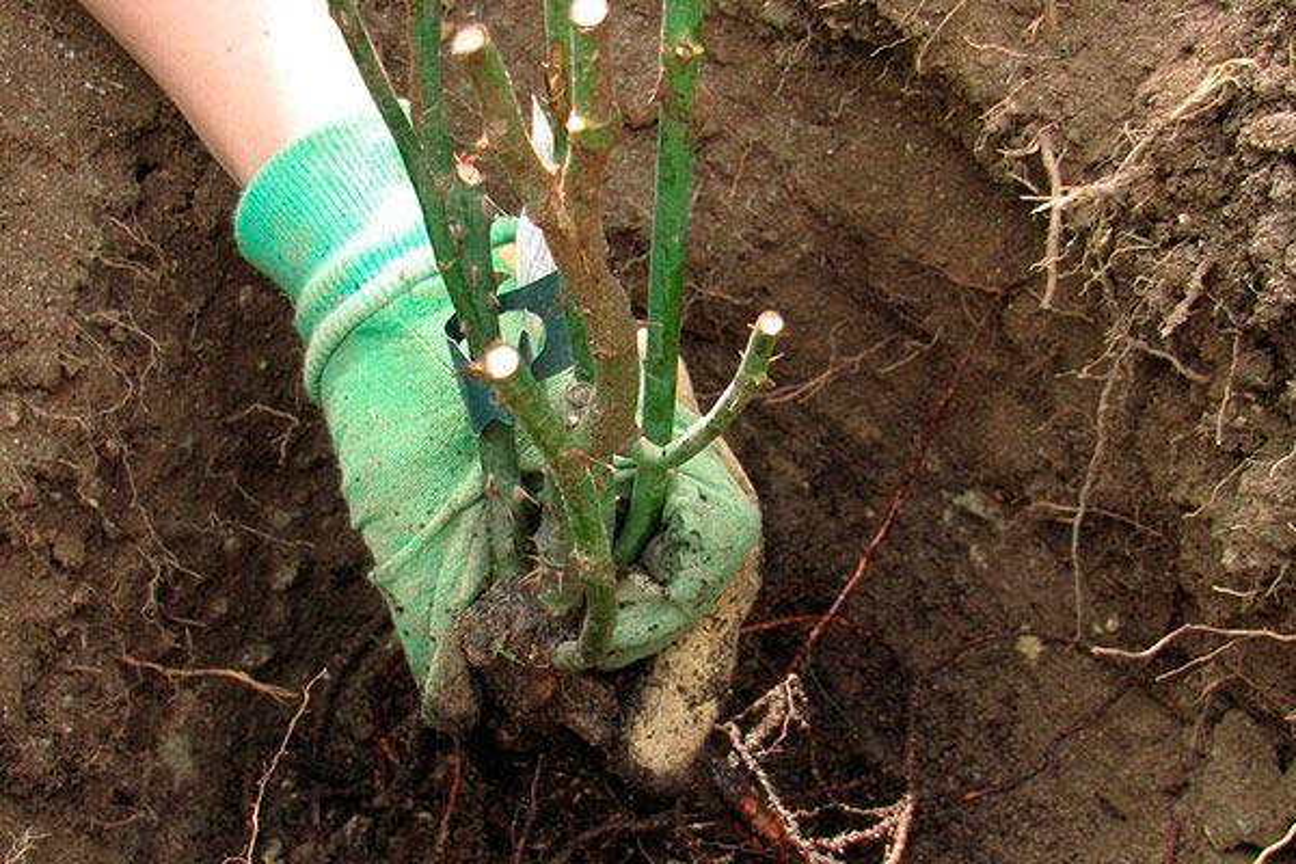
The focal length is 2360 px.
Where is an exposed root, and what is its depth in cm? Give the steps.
Position in the image: (888, 517)
Edges: (793, 672), (970, 348)
Apparent span = √((970 − 793)² + (672 − 348)²) = 369 px
True span ≈ 12.9 cm
Distance = focal length × true span / apparent span = 2360 × 12.9 / 369 = 82.5 cm
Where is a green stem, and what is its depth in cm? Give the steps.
Position in the image: (564, 245)
Edges: (478, 24), (633, 435)
Apparent span = √((633 − 478)² + (435 − 24)²) = 439 px
True span ≈ 10.9 cm
Distance = focal length × true span / apparent span = 2360 × 10.9 / 439 = 58.6 cm
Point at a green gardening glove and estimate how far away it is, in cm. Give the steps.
Position in the image: (422, 413)
Edges: (262, 171), (621, 664)
Apparent span = √((621 − 262)² + (664 − 171)²) = 610 px
True span ≈ 19.2 cm
Distance = focal length × true span / apparent span = 2360 × 19.2 / 610 = 74.3 cm
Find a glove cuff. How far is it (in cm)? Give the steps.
Position in the image: (335, 230)
Edges: (312, 394), (342, 119)
Apparent span = √((342 − 312)² + (394 − 119)²) = 277 px
True span ≈ 8.9 cm
Distance = focal length × true span / apparent span = 2360 × 8.9 / 277 = 75.8 cm
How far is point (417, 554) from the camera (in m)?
0.734
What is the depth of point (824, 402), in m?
0.903
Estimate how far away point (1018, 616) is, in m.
0.857
